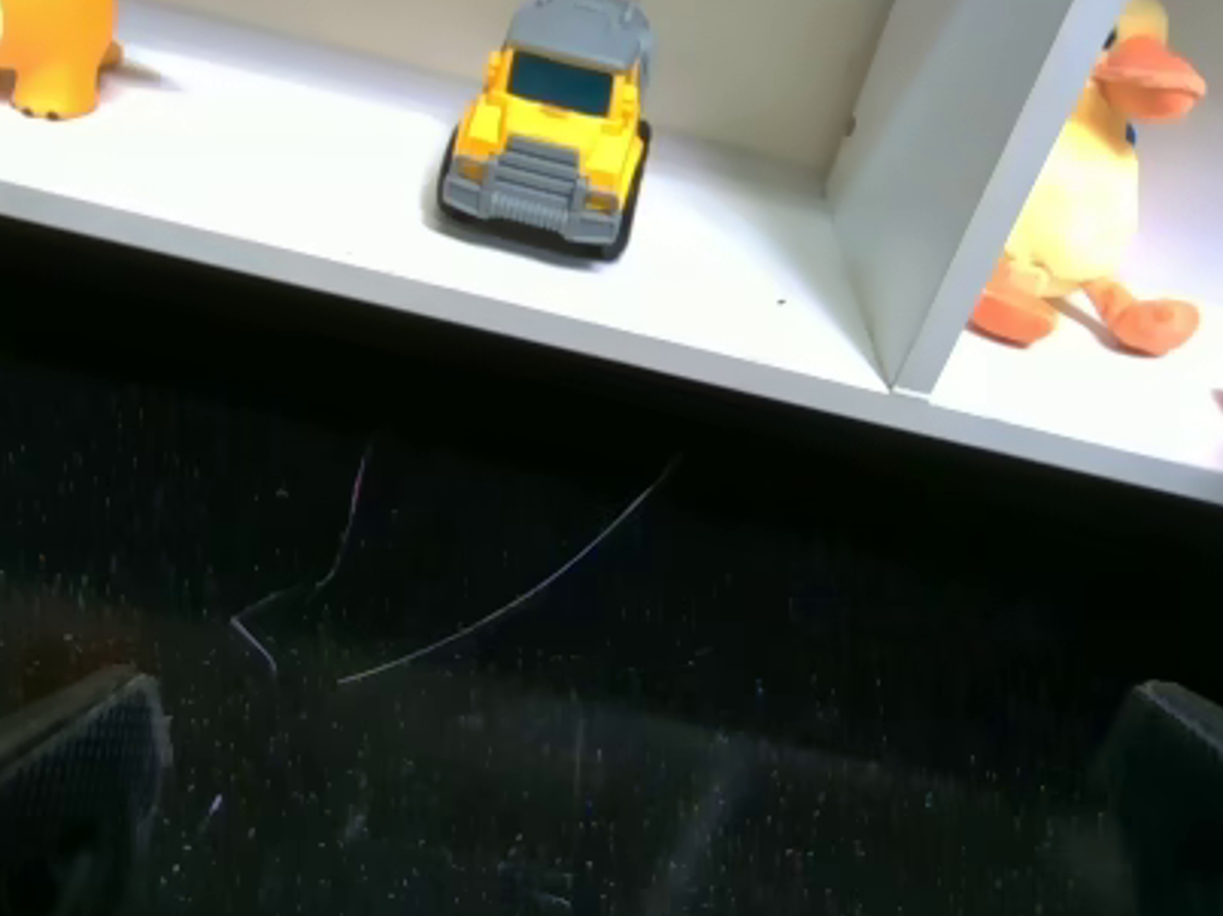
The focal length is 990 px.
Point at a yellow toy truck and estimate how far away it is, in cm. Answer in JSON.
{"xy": [550, 119], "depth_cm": 29.6}
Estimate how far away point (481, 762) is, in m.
0.271
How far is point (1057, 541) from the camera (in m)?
0.426
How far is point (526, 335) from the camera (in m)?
0.301
